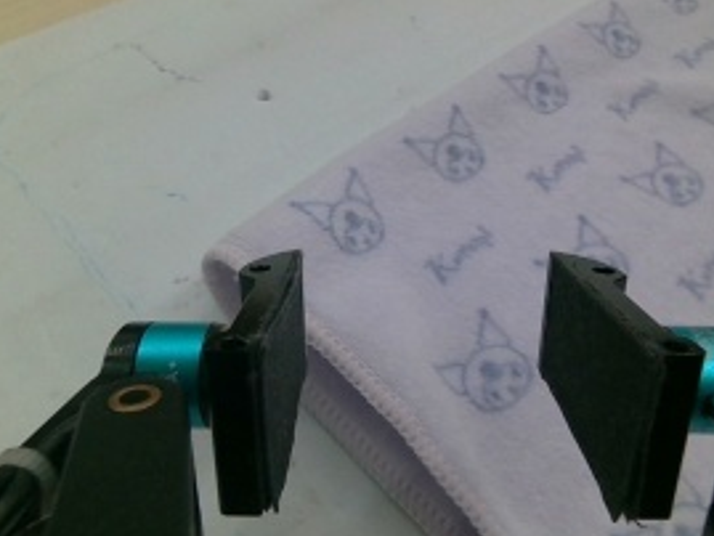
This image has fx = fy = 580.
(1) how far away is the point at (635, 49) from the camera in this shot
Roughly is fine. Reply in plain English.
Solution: The camera depth at the point at (635, 49) is 25 cm.
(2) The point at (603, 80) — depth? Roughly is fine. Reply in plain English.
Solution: In camera coordinates, the point at (603, 80) has a depth of 24 cm.
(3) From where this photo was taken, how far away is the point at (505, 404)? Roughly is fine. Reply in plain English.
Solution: The point at (505, 404) sits 16 cm from the camera.
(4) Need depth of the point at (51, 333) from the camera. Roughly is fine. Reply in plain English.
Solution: By my estimate, the point at (51, 333) is 17 cm from the camera.
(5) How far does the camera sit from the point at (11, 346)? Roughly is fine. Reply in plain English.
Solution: The photo places the point at (11, 346) at a depth of 16 cm.
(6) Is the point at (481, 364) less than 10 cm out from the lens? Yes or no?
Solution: no
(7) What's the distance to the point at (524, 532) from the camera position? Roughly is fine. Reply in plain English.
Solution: Seen from the camera, the point at (524, 532) lies at a depth of 14 cm.
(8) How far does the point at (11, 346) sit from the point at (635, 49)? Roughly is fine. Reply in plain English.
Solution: The Euclidean distance from the point at (635, 49) to the point at (11, 346) measures 27 cm.
